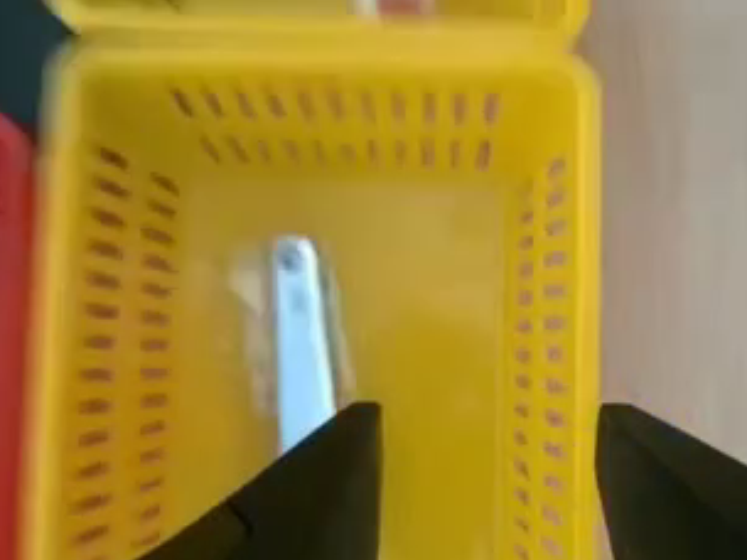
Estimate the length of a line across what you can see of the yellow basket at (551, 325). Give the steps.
True span ≈ 11.2 cm
Edge pixels: (37, 388), (594, 393)
Span in pixels = √((594 - 37)² + (393 - 388)²) = 557 px
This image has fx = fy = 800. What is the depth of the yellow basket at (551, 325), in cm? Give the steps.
Depth = focal length · true span / span in pixels = 800 · 11.2 / 557 = 16.1 cm
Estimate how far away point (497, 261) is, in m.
0.22
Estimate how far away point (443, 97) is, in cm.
17.5
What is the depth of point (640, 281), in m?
0.22
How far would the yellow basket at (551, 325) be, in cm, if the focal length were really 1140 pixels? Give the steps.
Depth = focal length · true span / span in pixels = 1140 · 11.2 / 557 = 22.9 cm
